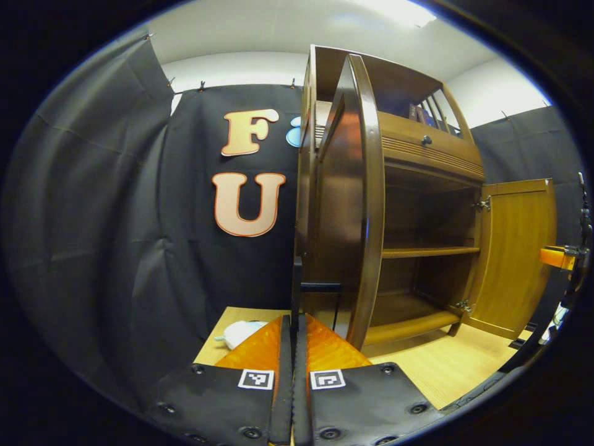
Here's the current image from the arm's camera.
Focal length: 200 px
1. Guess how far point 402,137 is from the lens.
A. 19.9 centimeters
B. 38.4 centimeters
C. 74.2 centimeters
B
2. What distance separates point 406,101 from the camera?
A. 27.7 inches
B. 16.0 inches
A
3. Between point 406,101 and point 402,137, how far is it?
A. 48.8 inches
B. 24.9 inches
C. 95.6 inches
B
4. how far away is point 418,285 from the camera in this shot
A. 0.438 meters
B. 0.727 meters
B
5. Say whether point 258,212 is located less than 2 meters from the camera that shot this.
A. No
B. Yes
B
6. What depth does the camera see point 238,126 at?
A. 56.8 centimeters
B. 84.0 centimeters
B
